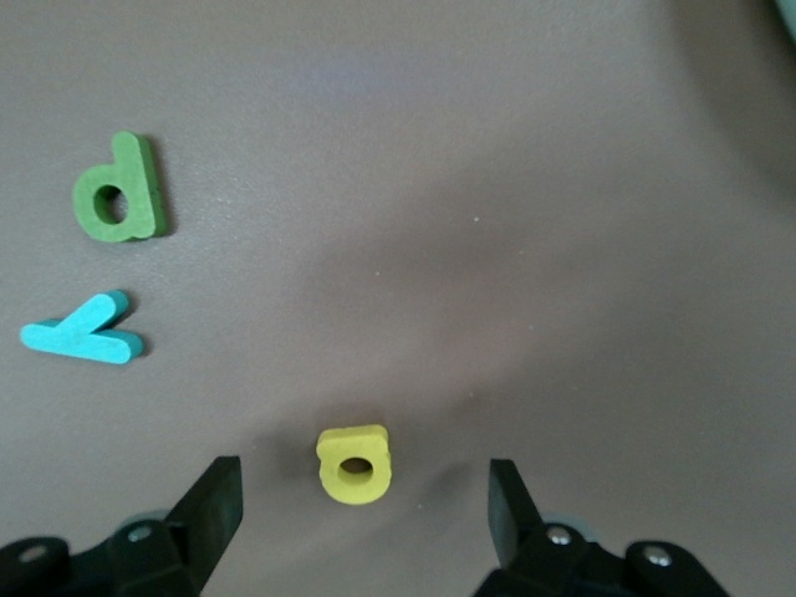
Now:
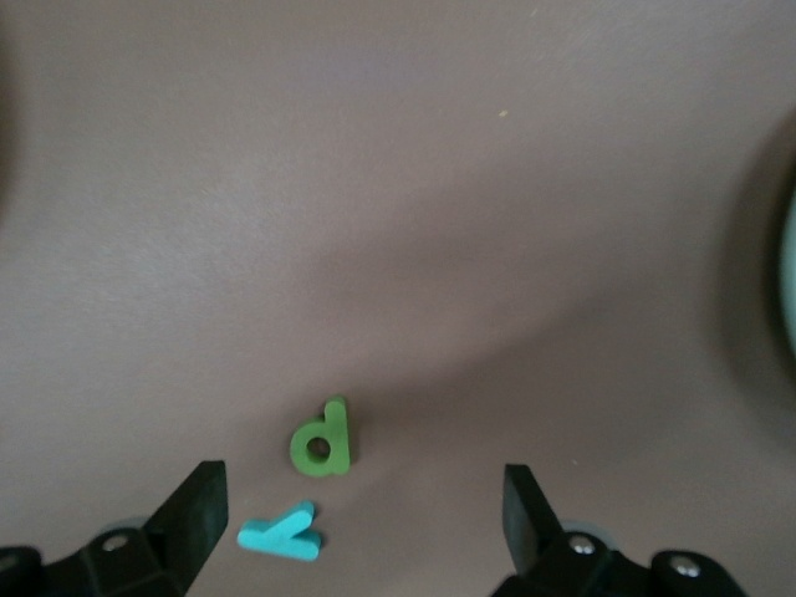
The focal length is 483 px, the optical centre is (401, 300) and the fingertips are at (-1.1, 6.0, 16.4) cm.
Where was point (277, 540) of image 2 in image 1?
[73, 336]
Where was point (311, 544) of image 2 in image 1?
[120, 341]
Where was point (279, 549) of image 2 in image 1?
[76, 348]
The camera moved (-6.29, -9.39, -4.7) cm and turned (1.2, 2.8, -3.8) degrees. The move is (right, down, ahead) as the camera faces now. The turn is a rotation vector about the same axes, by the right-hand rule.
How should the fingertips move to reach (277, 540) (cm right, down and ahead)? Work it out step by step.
Match in image 1: (73, 336)
Lens distortion: small
With the camera's turn undone = (73, 336) rotated by (-1.2, -2.8, 3.8) degrees = (35, 324)
Shift in x = 35 - 277 = -242 px
Pixels from centre = 35 - 401 = -366 px
Depth = (focal length × move right - pixels from centre × move ahead) / shift = (483 × (-6.29) - (-366) × (-4.7)) / (-242) = (-3038.07 - 1720.2) / (-242) = -4758.27 / (-242) = 19.7 cm
Right of the camera = (x - centre x) × depth / focal length = (277 - 401) × 19.7 / 483 = -5.1 cm
Down from the camera = (y - centre y) × depth / focal length = (540 - 300) × 19.7 / 483 = 9.8 cm
Offset = (right, down, depth) - fingertips = (-5.1, 9.8, 19.7) - (-1.1, 6.0, 16.4) = (-4.0, 3.8, 3.3) cm
If I closed now, would that point be between the fingertips? no
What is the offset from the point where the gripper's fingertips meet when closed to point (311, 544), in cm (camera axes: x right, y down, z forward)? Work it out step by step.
Match in image 1: (120, 341)
Lens distortion: small
With the camera's turn undone = (120, 341) rotated by (-1.2, -2.8, 3.8) degrees = (84, 332)
Shift in x = 84 - 311 = -227 px
Pixels from centre = 84 - 401 = -317 px
Depth = (focal length × move right - pixels from centre × move ahead) / shift = (483 × (-6.29) - (-317) × (-4.7)) / (-227) = (-3038.07 - 1489.9) / (-227) = -4527.97 / (-227) = 19.9 cm
Right of the camera = (x - centre x) × depth / focal length = (311 - 401) × 19.9 / 483 = -3.7 cm
Down from the camera = (y - centre y) × depth / focal length = (544 - 300) × 19.9 / 483 = 10.1 cm
Offset = (right, down, depth) - fingertips = (-3.7, 10.1, 19.9) - (-1.1, 6.0, 16.4) = (-2.6, 4.1, 3.5) cm
If I closed now, would that point be between the fingertips? no
